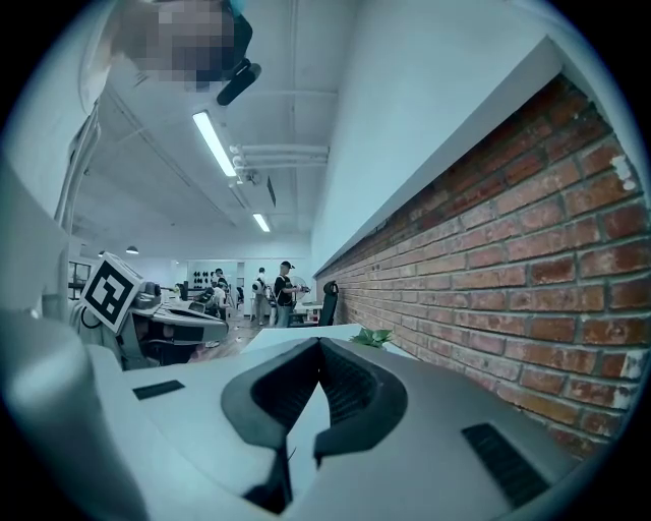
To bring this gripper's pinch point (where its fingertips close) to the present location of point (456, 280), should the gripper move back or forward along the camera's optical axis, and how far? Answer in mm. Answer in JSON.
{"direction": "forward", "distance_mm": 296}

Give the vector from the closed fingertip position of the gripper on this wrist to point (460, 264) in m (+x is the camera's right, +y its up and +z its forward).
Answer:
(0.433, 0.048, 0.282)

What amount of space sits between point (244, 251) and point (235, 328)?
245.8 cm

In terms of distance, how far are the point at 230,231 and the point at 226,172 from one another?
3.281m

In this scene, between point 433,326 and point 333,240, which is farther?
point 333,240

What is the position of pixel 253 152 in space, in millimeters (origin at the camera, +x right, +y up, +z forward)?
(-922, 1451, 1663)

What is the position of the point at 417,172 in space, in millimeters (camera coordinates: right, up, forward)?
(292, 281, 397)

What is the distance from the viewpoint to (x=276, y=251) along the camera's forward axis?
16.413 ft

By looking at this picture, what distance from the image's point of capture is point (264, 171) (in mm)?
2435

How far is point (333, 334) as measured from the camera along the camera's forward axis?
39.93 inches

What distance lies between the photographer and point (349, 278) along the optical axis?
156.2 cm

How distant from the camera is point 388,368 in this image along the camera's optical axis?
6.8 cm

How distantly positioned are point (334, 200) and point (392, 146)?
110.6 cm

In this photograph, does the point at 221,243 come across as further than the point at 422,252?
Yes

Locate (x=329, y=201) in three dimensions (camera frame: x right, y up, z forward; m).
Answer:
(0.064, 0.772, 1.882)

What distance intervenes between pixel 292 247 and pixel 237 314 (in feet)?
9.850

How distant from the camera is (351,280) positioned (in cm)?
150.0

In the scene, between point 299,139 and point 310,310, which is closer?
point 299,139

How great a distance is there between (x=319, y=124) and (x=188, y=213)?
14.851ft

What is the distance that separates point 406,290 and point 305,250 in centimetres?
460.7

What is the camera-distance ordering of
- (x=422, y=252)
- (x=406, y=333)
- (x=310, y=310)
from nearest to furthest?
(x=422, y=252) → (x=406, y=333) → (x=310, y=310)

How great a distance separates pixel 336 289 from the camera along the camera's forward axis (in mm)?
1805

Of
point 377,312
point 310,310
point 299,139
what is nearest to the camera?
point 377,312

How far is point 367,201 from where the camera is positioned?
763 mm

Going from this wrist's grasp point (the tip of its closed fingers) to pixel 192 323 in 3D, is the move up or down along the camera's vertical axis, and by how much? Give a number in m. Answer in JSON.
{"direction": "down", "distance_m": 0.023}

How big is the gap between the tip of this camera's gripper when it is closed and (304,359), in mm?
20

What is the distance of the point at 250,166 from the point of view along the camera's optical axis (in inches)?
73.01
